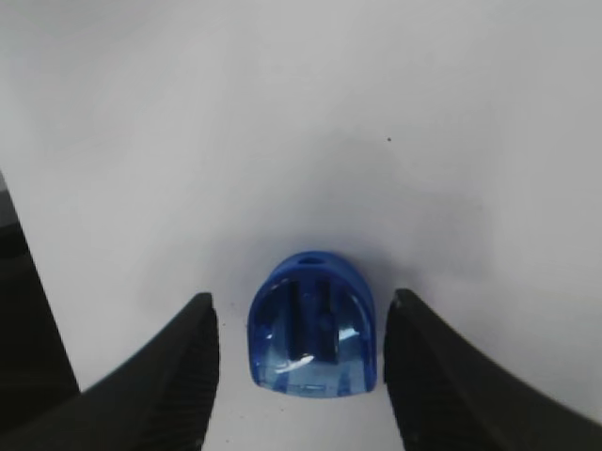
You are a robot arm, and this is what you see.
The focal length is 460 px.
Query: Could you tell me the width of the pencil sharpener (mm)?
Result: ~37 mm.
